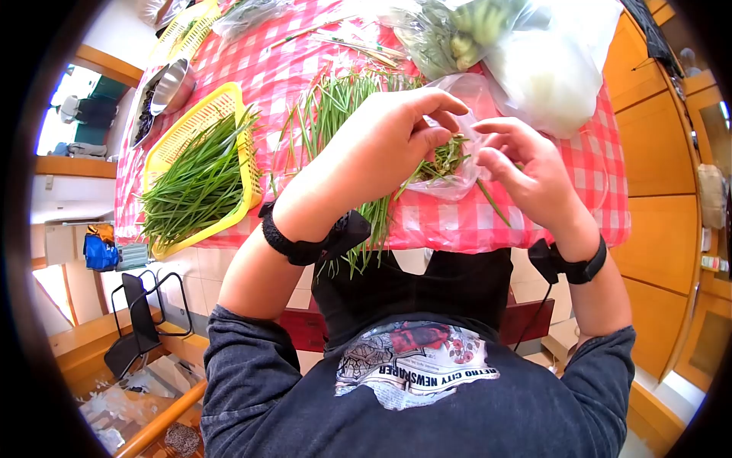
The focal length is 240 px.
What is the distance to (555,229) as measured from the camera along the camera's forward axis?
0.204 metres

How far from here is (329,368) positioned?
258 millimetres

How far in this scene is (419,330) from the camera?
353 millimetres

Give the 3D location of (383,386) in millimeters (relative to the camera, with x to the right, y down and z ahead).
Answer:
(-7, 180, 222)

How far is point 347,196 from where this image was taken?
180 mm

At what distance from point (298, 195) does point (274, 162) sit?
0.224 metres

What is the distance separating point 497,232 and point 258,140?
17.14 inches

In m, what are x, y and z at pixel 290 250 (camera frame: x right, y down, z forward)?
(-0.091, 0.021, 0.200)

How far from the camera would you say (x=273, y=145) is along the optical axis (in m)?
0.348

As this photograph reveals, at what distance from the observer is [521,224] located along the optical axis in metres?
0.336

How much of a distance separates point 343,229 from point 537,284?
1224mm

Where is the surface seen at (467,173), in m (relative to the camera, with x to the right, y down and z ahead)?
(0.117, -0.081, 0.332)

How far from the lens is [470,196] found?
340 millimetres

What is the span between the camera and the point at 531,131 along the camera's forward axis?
18.2 centimetres

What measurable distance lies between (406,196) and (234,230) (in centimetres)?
31.7

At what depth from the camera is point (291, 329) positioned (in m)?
0.648

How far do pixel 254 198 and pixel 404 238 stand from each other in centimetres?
24.3
